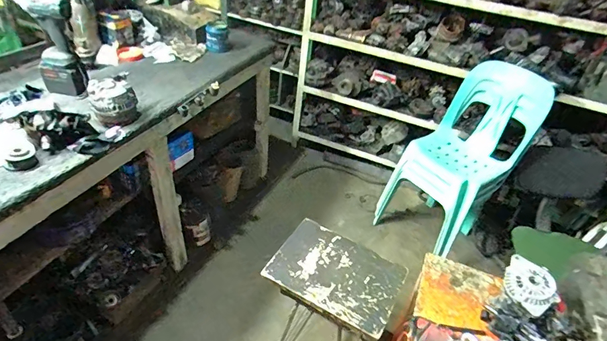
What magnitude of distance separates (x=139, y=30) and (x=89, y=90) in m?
0.584

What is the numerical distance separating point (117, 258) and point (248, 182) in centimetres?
85.3

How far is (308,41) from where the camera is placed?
2.333 metres

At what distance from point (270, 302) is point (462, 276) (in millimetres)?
810

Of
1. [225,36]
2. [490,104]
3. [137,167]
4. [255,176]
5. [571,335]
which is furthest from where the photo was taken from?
[255,176]

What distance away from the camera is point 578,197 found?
6.563ft

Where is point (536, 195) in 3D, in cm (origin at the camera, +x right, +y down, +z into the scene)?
(124.1, 13.0, 204.5)

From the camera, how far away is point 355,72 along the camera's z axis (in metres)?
2.365

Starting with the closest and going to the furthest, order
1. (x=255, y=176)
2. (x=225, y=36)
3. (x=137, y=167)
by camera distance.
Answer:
(x=137, y=167) → (x=225, y=36) → (x=255, y=176)

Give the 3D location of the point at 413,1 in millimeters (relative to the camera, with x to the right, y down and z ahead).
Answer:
(624, -954, 2171)

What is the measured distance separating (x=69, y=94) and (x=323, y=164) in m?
1.661

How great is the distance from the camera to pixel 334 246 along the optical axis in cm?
128.9

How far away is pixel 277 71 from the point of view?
8.857 ft

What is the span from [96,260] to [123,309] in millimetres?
210

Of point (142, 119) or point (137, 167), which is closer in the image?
point (142, 119)

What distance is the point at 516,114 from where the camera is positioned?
184.4 cm

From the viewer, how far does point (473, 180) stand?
169.6 centimetres

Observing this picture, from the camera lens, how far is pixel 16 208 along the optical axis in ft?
2.912

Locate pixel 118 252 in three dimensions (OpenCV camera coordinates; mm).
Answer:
(-710, 313, 1475)

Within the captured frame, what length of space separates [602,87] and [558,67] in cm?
24.9

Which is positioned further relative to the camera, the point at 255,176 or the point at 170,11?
the point at 255,176

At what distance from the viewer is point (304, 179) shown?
247.6cm

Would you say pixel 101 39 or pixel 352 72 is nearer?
pixel 101 39
